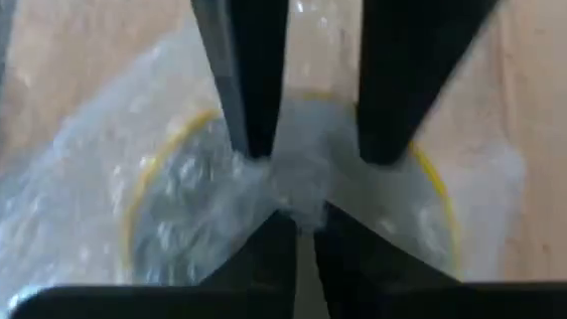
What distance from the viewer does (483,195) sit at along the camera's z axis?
193 millimetres

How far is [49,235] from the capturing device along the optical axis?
0.555 ft

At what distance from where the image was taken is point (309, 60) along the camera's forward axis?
0.655 feet

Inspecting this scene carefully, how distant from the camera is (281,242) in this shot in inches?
2.88

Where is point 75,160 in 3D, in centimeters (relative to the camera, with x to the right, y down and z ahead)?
(-11.5, 0.1, 17.8)

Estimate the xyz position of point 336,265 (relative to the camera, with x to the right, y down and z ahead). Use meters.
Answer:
(0.012, 0.025, 0.076)

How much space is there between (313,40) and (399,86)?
140mm

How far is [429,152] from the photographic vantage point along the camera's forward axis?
7.68 inches

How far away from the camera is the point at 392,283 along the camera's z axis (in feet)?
0.187

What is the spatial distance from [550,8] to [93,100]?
29.7cm

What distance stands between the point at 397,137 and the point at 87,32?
19.7cm

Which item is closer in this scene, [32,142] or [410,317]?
[410,317]

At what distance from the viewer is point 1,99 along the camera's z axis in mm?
182

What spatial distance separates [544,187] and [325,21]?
6.57 inches

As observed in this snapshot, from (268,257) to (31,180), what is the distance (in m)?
0.173

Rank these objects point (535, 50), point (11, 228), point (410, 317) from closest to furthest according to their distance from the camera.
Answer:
point (410, 317)
point (11, 228)
point (535, 50)

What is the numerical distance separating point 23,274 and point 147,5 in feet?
0.543

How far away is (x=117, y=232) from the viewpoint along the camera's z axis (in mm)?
171

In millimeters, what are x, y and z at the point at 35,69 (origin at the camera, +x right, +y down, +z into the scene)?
(-144, -52, 186)

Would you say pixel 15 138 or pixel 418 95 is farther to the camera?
pixel 15 138

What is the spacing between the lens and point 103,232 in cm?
17.1

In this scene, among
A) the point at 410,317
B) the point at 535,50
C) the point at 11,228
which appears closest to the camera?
the point at 410,317

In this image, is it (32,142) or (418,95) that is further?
(32,142)
